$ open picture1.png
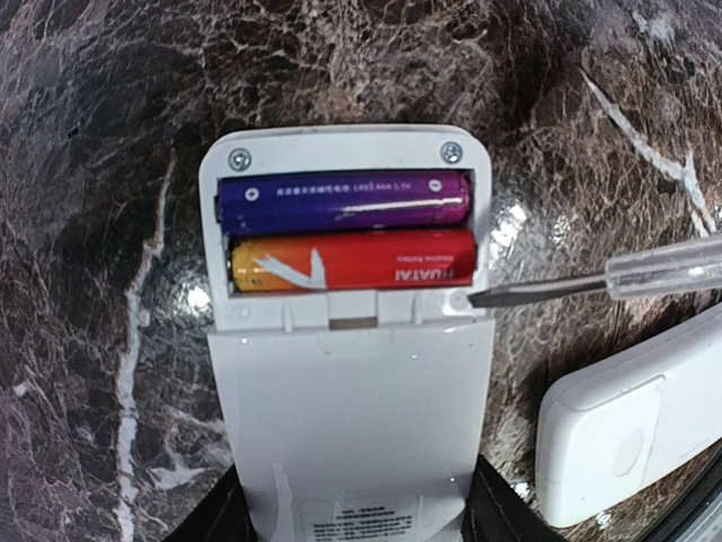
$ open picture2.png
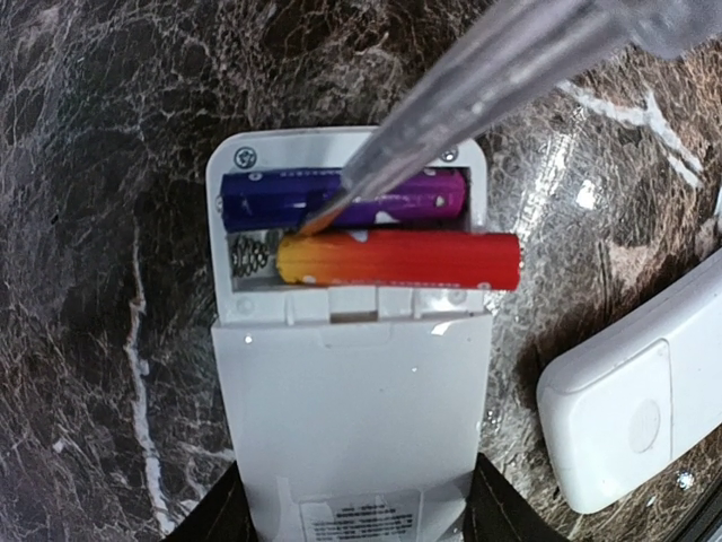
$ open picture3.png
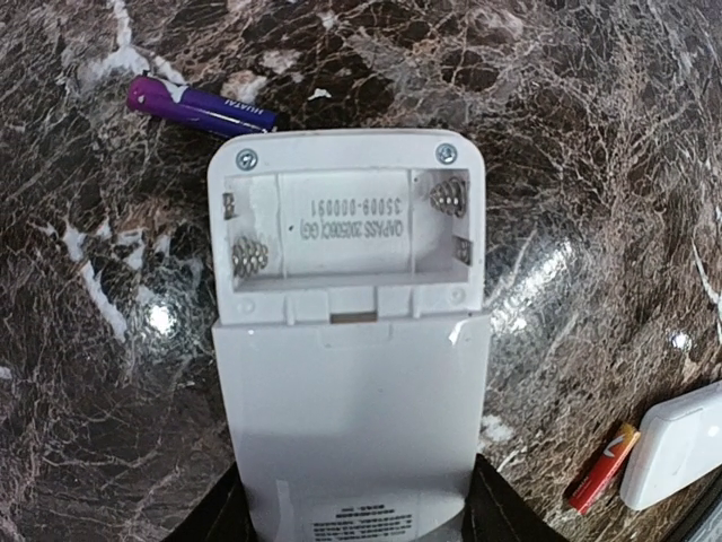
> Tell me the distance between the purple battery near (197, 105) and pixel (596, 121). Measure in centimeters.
13.2 cm
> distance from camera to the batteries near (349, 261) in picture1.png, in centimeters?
6.6 cm
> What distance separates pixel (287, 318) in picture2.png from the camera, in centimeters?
6.9 cm
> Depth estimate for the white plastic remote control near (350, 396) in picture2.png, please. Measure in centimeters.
7.2 cm
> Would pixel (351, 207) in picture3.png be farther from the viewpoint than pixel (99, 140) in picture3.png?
No
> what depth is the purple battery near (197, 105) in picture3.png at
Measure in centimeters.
8.9 cm
